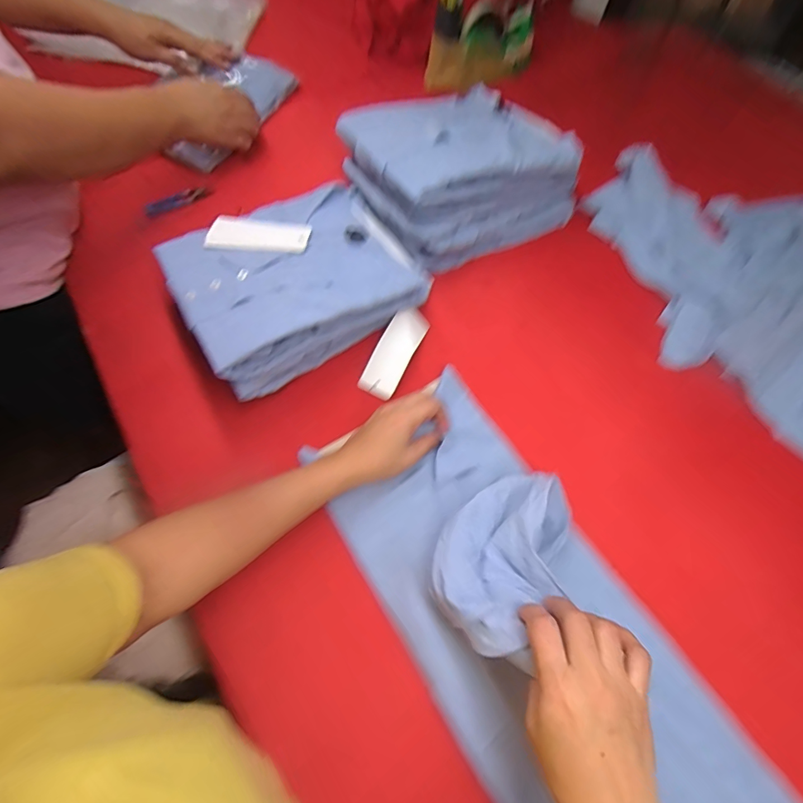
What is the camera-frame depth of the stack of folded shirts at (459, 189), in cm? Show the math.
Edges: (343, 168), (579, 168)
True size across the view ≈ 32.5 cm
Size in the image = 579 − 343 = 236 px
Focal length ≈ 430 px
Distance = focal length × true size / size in the image = 430 × 32.5 / 236 = 59.2 cm
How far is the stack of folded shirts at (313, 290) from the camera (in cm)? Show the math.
Edges: (218, 378), (415, 265)
True size across the view ≈ 27.9 cm
Size in the image = √((415 − 218)² + (378 − 265)²) = 227 px
Distance = focal length × true size / size in the image = 430 × 27.9 / 227 = 52.9 cm
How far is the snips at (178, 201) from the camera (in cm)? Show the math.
Edges: (144, 214), (211, 189)
True size across the view ≈ 10.5 cm
Size in the image = √((211 − 144)² + (214 − 189)²) = 72 px
Distance = focal length × true size / size in the image = 430 × 10.5 / 72 = 62.7 cm
